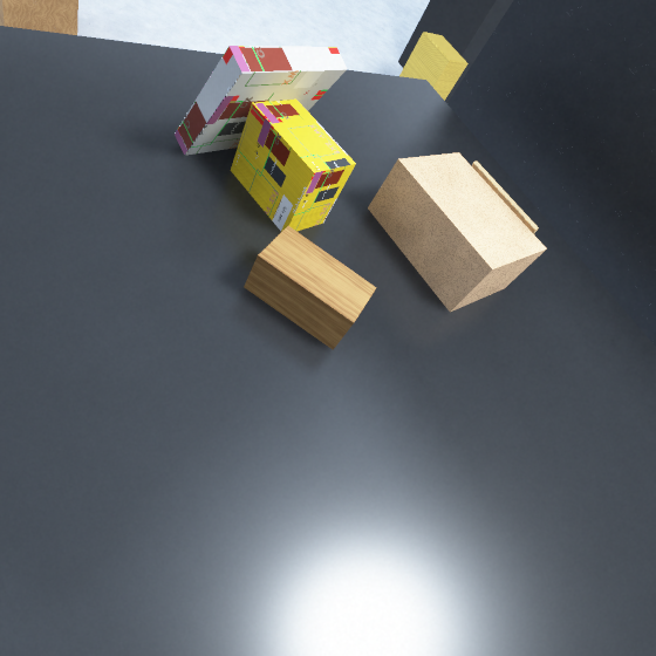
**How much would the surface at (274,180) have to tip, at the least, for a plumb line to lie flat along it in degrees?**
0

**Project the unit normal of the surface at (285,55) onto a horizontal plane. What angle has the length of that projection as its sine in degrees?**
20

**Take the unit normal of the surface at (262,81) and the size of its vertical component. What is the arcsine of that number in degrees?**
20

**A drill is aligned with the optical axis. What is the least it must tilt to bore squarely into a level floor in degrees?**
43

